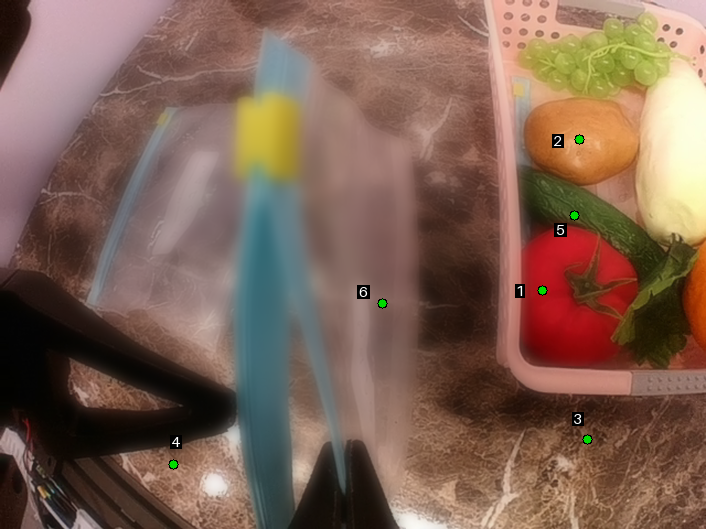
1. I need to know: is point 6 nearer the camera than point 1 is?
no
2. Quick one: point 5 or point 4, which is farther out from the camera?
point 4
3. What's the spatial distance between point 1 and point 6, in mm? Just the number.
102
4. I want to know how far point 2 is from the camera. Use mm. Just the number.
203
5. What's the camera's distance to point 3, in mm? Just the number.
197
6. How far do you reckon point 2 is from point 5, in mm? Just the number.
51
